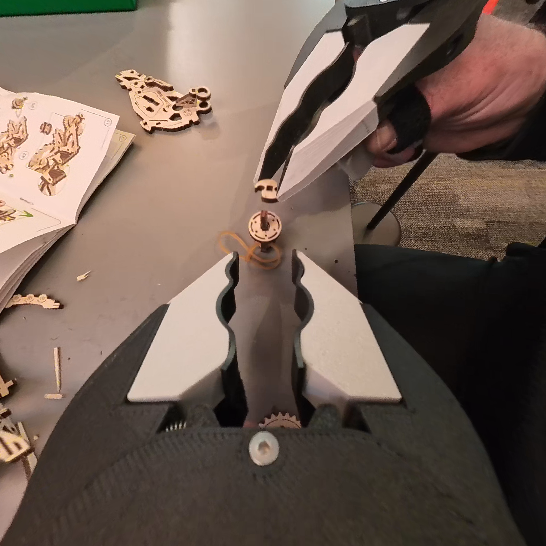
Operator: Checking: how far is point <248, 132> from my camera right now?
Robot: Its depth is about 21.5 cm.
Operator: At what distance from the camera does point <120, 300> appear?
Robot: Estimated at 16.3 cm.
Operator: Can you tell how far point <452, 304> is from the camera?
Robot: Maybe 20.9 cm.
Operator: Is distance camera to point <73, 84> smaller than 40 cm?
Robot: yep
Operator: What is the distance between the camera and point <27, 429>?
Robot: 13.5 cm.
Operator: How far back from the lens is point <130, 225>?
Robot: The depth is 18.2 cm.
